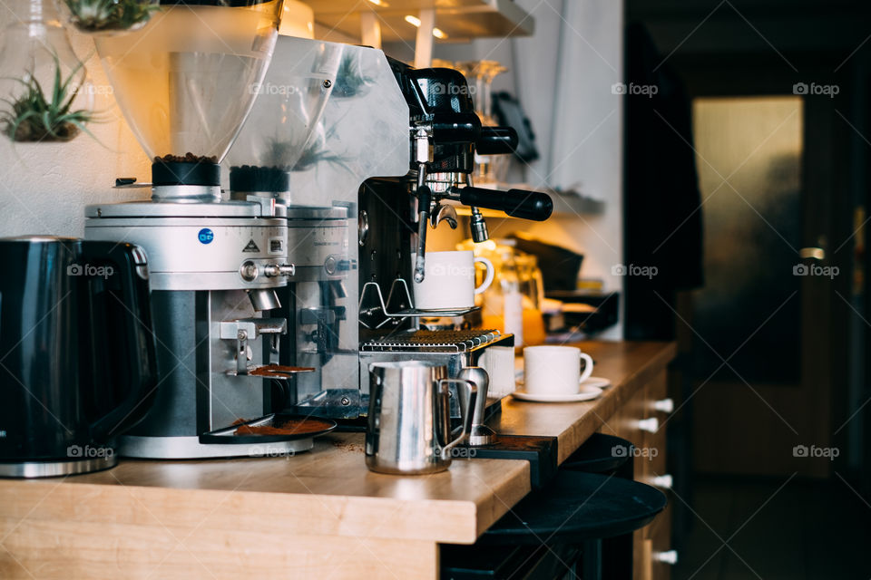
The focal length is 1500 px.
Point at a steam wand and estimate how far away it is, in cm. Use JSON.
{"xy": [422, 196], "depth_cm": 166.9}
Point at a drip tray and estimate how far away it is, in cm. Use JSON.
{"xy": [433, 342], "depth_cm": 164.7}
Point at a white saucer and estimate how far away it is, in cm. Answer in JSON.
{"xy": [584, 384], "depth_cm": 204.9}
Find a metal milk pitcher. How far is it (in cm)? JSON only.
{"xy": [414, 417], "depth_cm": 141.8}
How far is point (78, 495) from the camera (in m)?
1.402
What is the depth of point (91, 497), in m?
1.398
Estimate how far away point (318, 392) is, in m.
1.650
